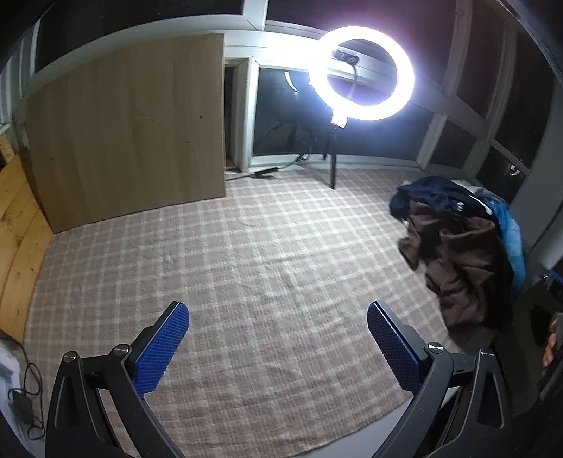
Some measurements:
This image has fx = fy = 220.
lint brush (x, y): Not in this picture
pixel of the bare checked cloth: (246, 254)
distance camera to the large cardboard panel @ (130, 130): 14.5 inches
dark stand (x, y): (333, 169)
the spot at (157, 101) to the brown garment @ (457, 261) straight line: 29.1 inches
